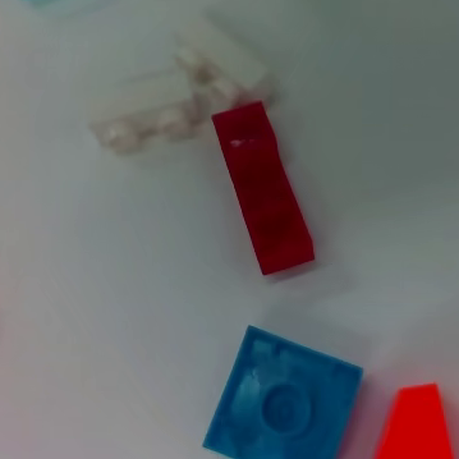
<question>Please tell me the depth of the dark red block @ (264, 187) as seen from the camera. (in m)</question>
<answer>0.22 m.</answer>
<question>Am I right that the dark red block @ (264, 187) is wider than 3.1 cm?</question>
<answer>No.</answer>
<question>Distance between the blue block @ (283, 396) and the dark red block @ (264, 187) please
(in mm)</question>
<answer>Roughly 57 mm.</answer>
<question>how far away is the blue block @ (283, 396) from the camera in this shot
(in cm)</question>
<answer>The camera is 20 cm from the blue block @ (283, 396).</answer>
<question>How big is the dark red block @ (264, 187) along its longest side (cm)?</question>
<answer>Best guess, 5 cm.</answer>
